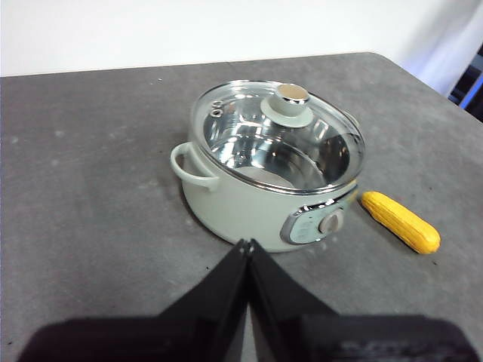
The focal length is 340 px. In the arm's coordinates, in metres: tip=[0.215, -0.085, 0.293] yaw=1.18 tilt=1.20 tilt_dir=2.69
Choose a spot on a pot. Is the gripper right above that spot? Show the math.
Pot: at (249, 204)
Where the gripper would land: below the picture
Error right in the picture ≈ 0.032 m
Error up in the picture ≈ 0.196 m
Picture right, in the arm's axes = (cos(yaw), sin(yaw)) = (cos(1.18), sin(1.18)) = (0.381, 0.925)
Picture up, in the arm's axes = (-sin(yaw), cos(yaw)) = (-0.925, 0.381)
Move = error right · picture right + error up · picture up = 0.032 · (0.381, 0.925) + 0.196 · (-0.925, 0.381) = (-0.169, 0.104) m
New position = tip + move = (0.215, -0.085) + (-0.169, 0.104) = (0.046, 0.019) m
Length of the move = √((-0.169)² + 0.104²) = 0.198 m
Lined up (within 0.02 m)? 0.198 ≥ 0.02, so no
